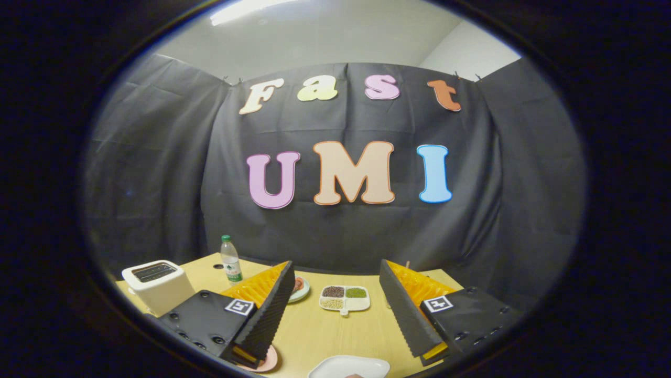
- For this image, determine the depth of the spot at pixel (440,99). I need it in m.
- 0.680 m
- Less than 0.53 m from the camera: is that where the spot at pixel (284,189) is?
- nope
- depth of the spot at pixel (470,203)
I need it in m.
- 0.647 m
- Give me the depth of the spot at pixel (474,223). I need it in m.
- 0.655 m
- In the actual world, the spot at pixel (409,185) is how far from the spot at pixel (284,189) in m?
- 0.553 m
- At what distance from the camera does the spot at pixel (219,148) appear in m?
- 0.817 m
